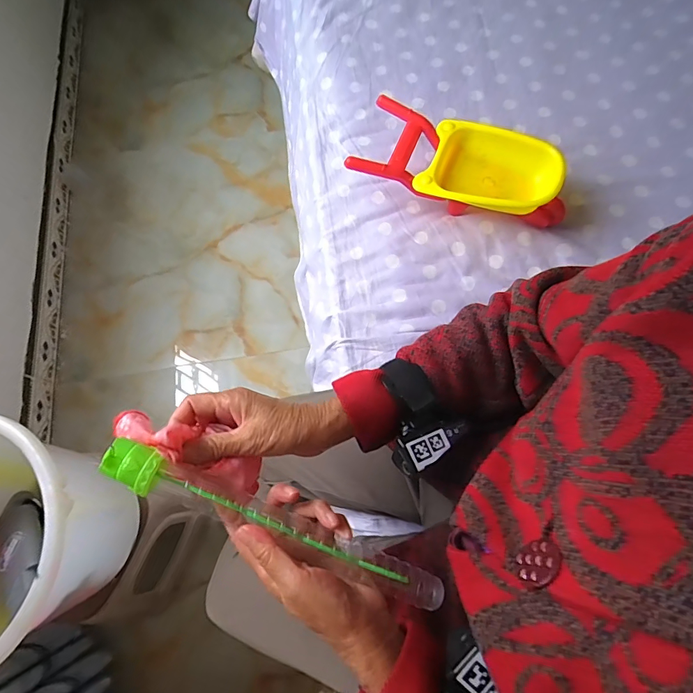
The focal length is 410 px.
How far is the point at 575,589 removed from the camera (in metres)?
0.206

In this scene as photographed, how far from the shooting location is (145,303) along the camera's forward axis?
1.179 meters

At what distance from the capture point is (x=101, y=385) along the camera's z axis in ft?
3.587

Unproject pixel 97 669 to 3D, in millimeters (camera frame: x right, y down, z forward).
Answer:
(-493, 639, 816)

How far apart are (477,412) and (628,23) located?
2.591 feet

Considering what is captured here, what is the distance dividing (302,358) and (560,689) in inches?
36.17

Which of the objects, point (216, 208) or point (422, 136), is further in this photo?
point (216, 208)

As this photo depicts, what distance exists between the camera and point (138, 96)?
1.358 metres

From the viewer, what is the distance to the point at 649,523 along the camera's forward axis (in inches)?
7.21

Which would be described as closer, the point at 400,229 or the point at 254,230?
the point at 400,229

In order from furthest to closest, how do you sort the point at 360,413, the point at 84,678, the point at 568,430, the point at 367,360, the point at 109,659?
the point at 109,659 → the point at 84,678 → the point at 367,360 → the point at 360,413 → the point at 568,430

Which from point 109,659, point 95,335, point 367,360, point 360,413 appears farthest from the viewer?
point 95,335

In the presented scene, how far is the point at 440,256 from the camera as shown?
596 mm

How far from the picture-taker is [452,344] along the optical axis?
353mm

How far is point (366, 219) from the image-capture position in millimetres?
623

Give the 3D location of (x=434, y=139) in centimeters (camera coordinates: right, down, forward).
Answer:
(12.9, -30.2, 60.3)

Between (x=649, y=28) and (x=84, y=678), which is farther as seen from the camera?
(x=84, y=678)

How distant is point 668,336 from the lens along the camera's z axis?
19.3 cm

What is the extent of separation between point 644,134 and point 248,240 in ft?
3.065

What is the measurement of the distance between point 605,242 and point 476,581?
52.8 centimetres

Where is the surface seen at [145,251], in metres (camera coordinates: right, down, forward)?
(-0.585, -0.277, 1.199)

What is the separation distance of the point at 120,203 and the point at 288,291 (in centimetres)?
61.0

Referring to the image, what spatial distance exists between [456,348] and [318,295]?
0.332 metres
